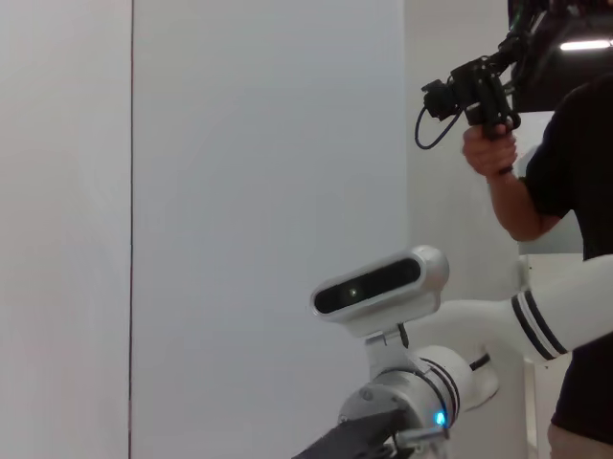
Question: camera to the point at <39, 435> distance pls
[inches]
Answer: Around 22.3 inches.

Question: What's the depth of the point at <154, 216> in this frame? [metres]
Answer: Close to 0.755 metres.

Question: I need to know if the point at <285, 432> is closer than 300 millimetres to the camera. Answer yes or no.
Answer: no

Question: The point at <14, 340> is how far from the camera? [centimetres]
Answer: It's 53.0 centimetres away.

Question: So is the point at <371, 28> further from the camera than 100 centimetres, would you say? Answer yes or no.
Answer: no

